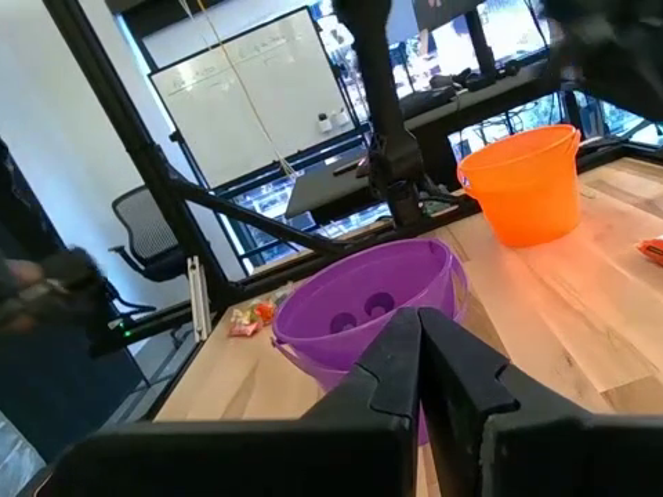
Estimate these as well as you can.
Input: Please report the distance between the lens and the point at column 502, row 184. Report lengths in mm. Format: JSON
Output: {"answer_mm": 507}
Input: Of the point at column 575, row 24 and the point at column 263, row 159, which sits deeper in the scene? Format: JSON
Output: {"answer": "point at column 263, row 159"}
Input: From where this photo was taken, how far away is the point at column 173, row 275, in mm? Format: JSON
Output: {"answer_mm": 3364}
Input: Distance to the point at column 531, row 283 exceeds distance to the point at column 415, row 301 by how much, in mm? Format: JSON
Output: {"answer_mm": 175}
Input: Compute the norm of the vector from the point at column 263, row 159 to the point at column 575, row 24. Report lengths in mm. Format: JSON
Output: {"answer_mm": 3313}
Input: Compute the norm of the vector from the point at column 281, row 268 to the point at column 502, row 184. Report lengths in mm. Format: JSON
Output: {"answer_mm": 462}
